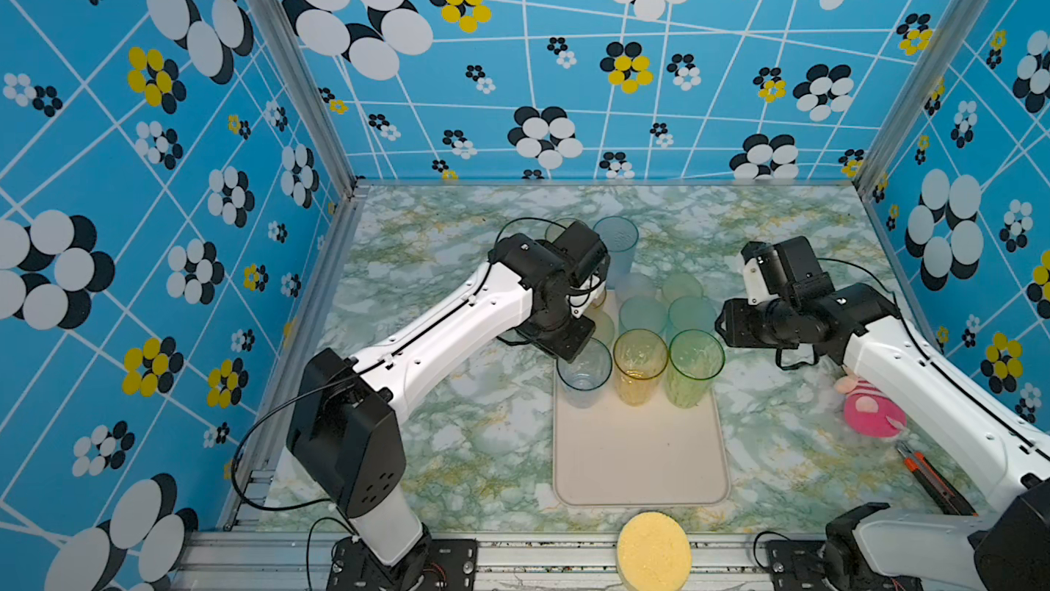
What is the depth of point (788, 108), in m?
1.119
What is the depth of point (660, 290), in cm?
95.9
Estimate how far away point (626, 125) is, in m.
1.153
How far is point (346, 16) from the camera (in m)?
0.959
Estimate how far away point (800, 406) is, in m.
0.902
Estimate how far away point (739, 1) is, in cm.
94.8
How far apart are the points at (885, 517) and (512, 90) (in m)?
0.914
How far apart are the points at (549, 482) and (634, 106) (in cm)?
72.7
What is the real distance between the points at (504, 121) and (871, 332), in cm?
82.7
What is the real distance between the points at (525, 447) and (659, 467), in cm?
21.3
